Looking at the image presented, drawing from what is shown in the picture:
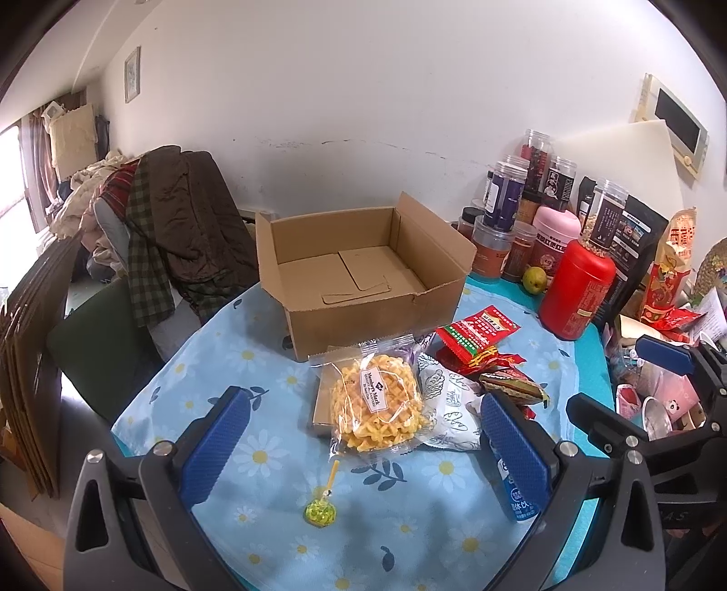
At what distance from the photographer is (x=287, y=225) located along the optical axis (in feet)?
1.49

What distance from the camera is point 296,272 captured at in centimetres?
47.6

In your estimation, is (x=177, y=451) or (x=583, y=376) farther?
(x=583, y=376)

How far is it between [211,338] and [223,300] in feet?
1.74

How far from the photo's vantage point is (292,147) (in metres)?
0.76

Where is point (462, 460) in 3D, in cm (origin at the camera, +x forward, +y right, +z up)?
(24.6, 10.4, -15.9)

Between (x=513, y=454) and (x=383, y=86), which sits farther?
(x=383, y=86)

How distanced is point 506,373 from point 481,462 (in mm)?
106

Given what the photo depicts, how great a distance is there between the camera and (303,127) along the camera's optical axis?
70.3cm

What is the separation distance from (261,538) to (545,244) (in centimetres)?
62.7

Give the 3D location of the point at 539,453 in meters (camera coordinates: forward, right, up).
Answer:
(0.063, 0.053, -0.044)

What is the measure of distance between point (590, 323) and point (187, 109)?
1.62 meters

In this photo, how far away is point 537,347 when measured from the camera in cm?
37.4

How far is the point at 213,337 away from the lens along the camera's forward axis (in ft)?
1.10

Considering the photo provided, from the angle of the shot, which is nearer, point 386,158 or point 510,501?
point 510,501

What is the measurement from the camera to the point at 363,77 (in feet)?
1.77

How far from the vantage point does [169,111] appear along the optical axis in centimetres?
88.8
